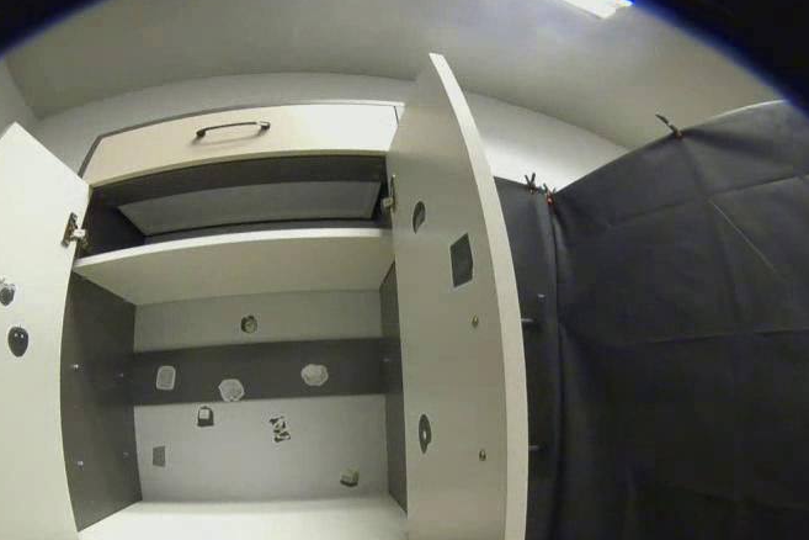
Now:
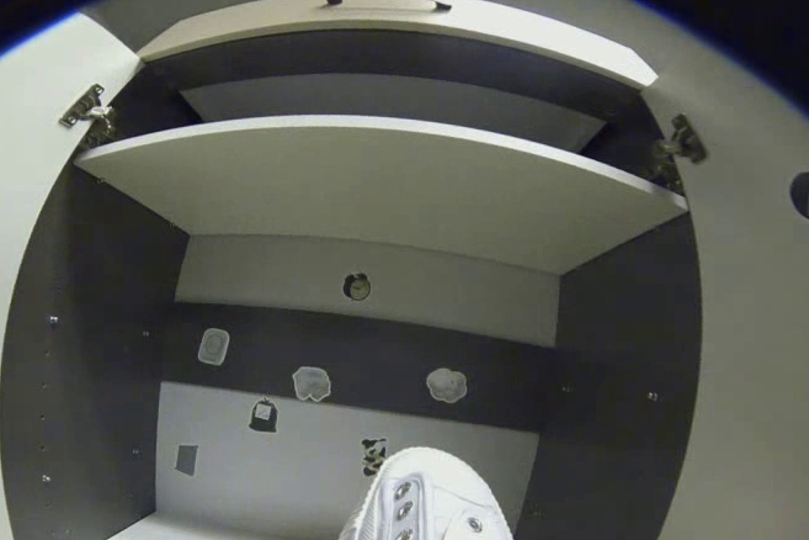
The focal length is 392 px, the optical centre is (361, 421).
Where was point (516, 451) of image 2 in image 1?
[368, 408]
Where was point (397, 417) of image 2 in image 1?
[288, 401]
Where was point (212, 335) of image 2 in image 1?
[163, 370]
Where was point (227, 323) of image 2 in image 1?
[171, 361]
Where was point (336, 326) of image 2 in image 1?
[241, 351]
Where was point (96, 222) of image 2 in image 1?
[85, 305]
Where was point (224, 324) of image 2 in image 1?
[170, 362]
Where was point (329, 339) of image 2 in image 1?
[238, 360]
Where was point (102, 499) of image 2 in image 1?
[110, 487]
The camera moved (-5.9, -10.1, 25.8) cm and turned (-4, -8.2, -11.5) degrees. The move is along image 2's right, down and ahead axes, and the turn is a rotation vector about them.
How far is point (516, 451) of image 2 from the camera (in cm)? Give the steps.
Same point in image 1: (368, 408)
Lens distortion: too large to triangulate
Estimated depth ~ 44.3 cm
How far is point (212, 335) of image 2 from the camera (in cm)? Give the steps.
Same point in image 1: (163, 370)
Lens distortion: too large to triangulate
Estimated depth ~ 44.4 cm
